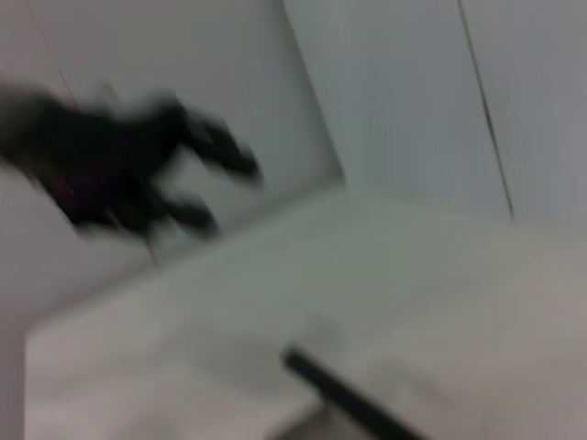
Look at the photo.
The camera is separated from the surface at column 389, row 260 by 658 mm.
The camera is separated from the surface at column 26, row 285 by 882 mm.
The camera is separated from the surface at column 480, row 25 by 519 mm.
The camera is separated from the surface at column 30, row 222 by 871 mm.
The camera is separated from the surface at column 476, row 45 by 531 mm.
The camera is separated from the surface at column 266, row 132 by 987 mm.
